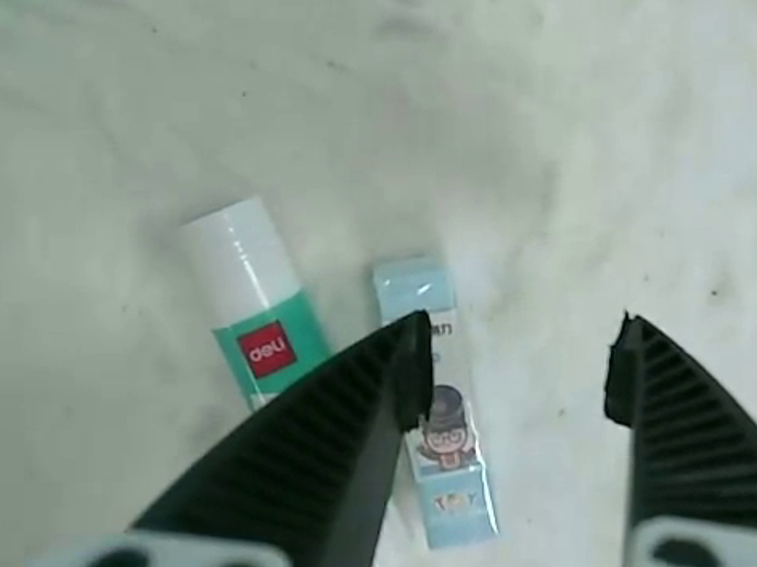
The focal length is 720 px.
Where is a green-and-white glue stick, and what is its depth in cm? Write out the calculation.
Pixel: (265, 330)
Opposite edges: (216, 319), (297, 280)
Span in pixels = sqrt((297 - 216)**2 + (319 - 280)**2) = 90 px
Physical span ~ 1.8 cm
Depth = focal length * physical span / span in pixels = 720 * 1.8 / 90 = 14.4 cm
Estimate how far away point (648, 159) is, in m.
0.163
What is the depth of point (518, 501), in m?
0.170
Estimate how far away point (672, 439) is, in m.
0.096
